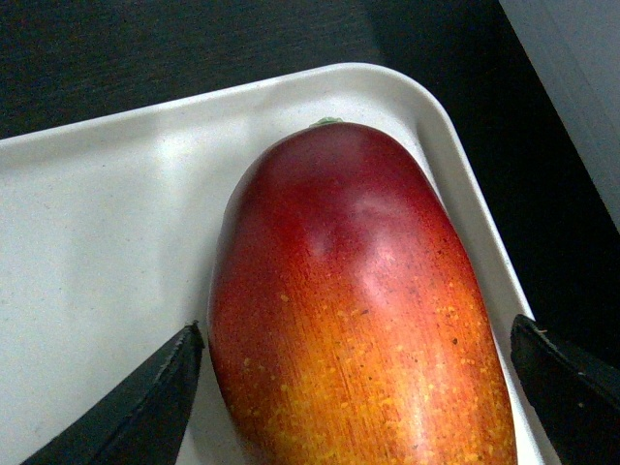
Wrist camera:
<question>Please tell me the depth of the dark red mango near 358,321 as seen from the camera. (in metres)</question>
<answer>~0.070 m</answer>
<question>Please tell me the depth of the beige tray near 98,243 as seen from the camera. (in metres)</question>
<answer>~0.127 m</answer>
<question>Please tell me the depth of the surface at 515,201 as seen from the camera. (in metres)</question>
<answer>~0.134 m</answer>
<question>Please tell me the depth of the surface at 297,139 as seen from the camera. (in metres)</question>
<answer>~0.090 m</answer>
